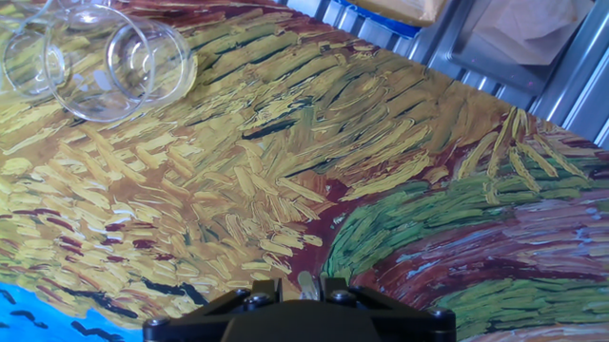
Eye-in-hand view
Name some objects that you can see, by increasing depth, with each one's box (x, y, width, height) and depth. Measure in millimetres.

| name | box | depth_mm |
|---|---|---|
| white paper | [474, 0, 120, 65] | 342 |
| clear glass cup | [43, 5, 152, 117] | 447 |
| clear glass cup | [2, 29, 62, 72] | 464 |

